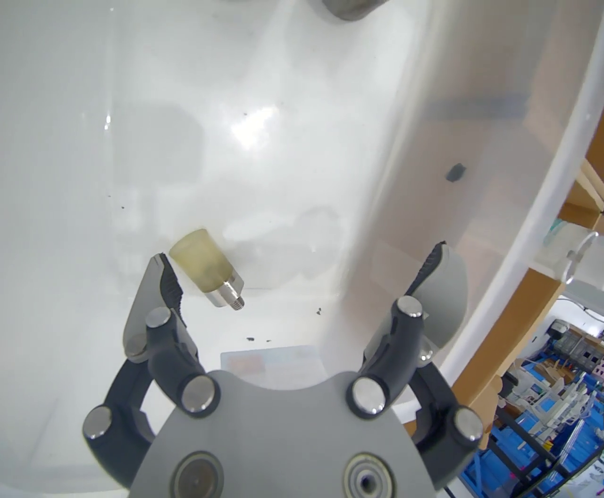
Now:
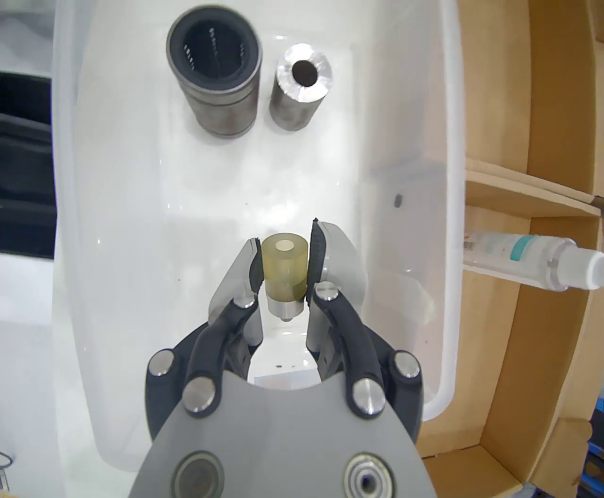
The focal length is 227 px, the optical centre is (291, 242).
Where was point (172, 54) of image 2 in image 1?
out of view
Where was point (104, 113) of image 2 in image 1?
out of view
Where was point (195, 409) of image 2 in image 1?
on the gripper
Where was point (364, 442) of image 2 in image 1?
on the gripper
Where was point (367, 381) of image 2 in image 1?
on the gripper
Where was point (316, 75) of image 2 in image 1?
out of view
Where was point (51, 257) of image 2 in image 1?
out of view
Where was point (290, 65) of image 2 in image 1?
out of view
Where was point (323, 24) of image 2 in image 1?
out of view
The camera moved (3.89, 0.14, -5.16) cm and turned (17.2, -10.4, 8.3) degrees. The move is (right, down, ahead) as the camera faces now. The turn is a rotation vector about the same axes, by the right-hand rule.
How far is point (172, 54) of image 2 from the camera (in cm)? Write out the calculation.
Same point in image 1: out of view, so can't triangulate
Depth: about 11.1 cm
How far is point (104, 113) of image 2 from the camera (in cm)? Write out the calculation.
Same point in image 1: out of view, so can't triangulate
Depth: about 17.2 cm
